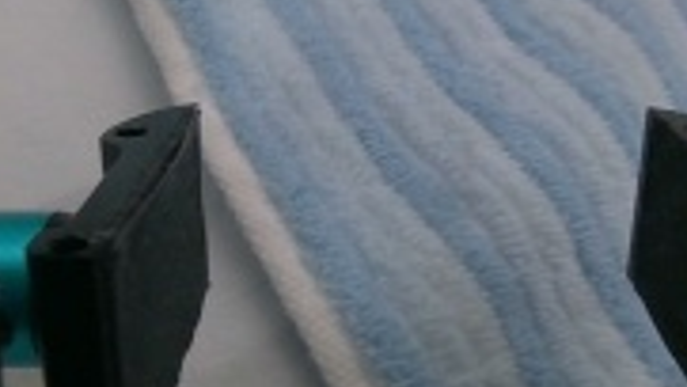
From the viewpoint of this shot, is the white hem near (297, 282) under 6 cm away? Yes or no?
No.

I want to know how far the surface at (290, 301) is from the camera. Reply in plain English.
Its depth is about 12.2 cm.

So how far away from us is the surface at (404, 138) in this picture? Reply in plain English.
Approximately 13.9 cm.

How far does the camera sit from the surface at (275, 297)? Reply in plain English.
The camera is 12.2 cm from the surface at (275, 297).

For this image, determine the depth of the surface at (214, 248). Reply in plain English.
It's 12.3 cm away.

Relative to the camera, is the surface at (157, 146) nearer than the surface at (510, 28)? Yes or no?
Yes.

Distance from the white hem near (297, 282) to the surface at (157, 146)? Reply in plain English.
About 4.1 cm, straight-line.

